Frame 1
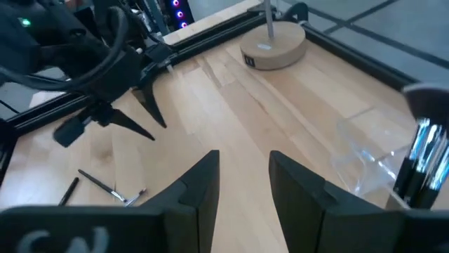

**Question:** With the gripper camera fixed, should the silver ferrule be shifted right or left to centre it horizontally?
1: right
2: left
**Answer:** 2

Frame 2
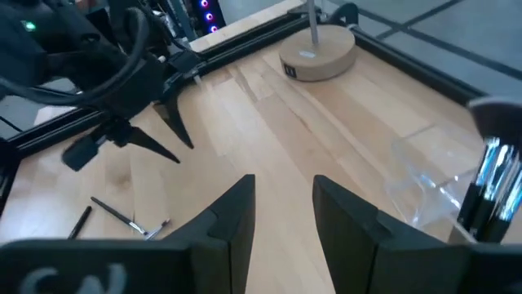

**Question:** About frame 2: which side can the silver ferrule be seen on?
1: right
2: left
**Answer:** 1

